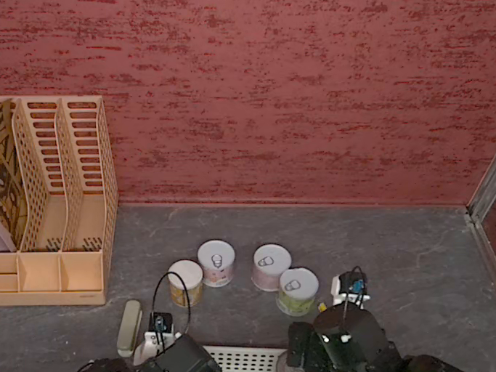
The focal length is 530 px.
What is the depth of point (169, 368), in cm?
59.9
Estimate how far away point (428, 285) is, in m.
1.100
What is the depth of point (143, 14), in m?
0.915
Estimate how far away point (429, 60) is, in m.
0.983
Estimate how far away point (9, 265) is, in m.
1.034
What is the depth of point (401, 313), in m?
1.062
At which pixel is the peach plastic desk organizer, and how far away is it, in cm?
(17, 198), 107.8 cm
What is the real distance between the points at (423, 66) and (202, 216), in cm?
54.5
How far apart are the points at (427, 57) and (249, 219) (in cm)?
48.4
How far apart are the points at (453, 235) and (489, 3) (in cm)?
49.2
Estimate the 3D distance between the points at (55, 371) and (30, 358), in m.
0.058
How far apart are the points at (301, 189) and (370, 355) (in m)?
0.706
